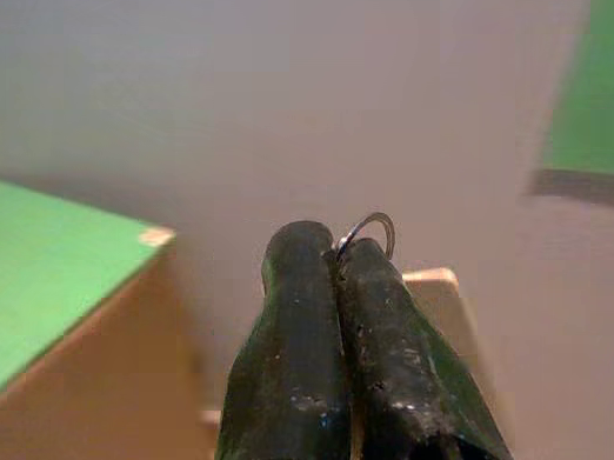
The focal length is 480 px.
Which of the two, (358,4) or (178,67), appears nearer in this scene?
(358,4)

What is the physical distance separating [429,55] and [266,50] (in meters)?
0.136

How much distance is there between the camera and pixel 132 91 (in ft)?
1.523

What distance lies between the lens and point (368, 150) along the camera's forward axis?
0.433 meters

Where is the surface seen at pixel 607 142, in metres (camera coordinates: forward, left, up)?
(0.373, -0.229, 0.066)

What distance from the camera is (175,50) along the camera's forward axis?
16.95 inches

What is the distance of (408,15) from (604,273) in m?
0.284

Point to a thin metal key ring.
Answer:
(369, 225)

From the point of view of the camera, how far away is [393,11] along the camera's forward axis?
36.8 cm

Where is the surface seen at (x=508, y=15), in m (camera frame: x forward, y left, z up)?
(0.349, -0.145, 0.154)

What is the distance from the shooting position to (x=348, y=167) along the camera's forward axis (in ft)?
1.465

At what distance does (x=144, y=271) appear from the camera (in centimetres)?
40.5

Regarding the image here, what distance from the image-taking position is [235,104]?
444 millimetres

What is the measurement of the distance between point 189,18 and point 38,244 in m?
0.242

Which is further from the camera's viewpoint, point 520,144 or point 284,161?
point 284,161

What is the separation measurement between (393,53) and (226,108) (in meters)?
0.160

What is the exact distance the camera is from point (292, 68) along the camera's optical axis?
41.3 centimetres

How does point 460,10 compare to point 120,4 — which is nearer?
point 460,10
